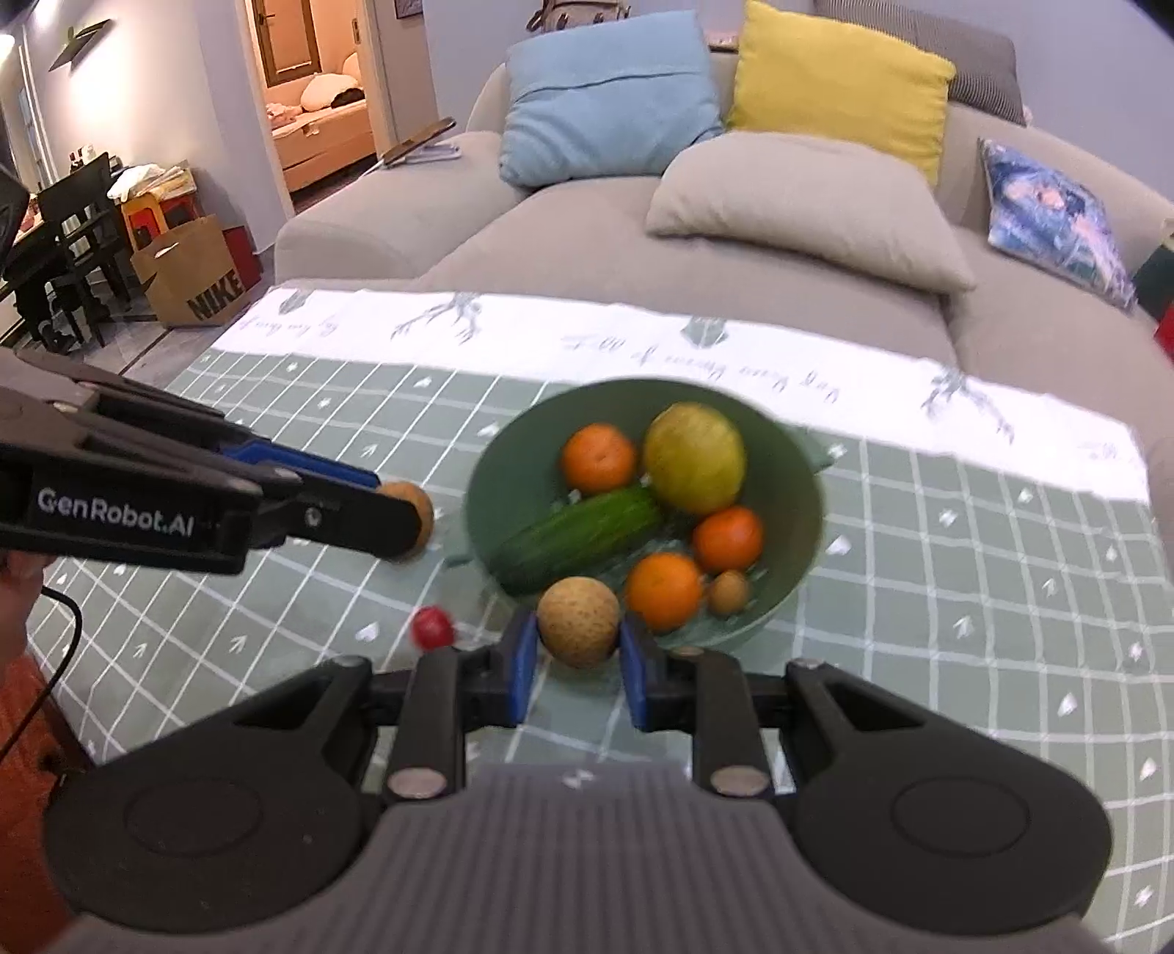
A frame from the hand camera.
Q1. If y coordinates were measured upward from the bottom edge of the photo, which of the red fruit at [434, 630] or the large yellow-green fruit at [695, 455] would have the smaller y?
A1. the red fruit

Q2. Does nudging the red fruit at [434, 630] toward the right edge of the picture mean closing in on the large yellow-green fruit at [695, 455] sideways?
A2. yes

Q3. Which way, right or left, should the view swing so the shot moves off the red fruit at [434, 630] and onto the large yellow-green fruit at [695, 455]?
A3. right

